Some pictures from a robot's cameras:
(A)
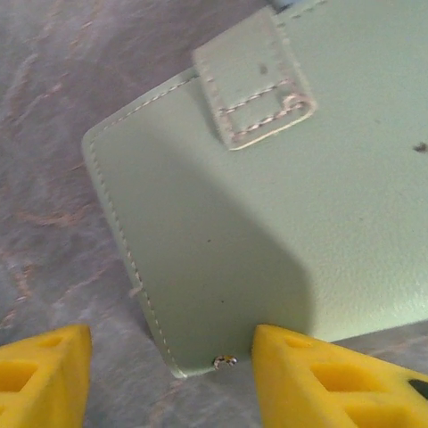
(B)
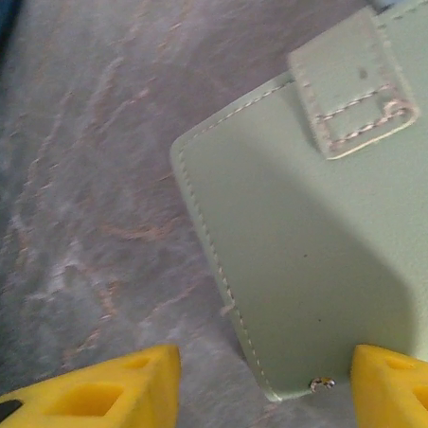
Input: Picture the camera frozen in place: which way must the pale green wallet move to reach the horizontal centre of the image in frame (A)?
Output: left
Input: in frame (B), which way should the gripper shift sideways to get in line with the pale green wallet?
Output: right
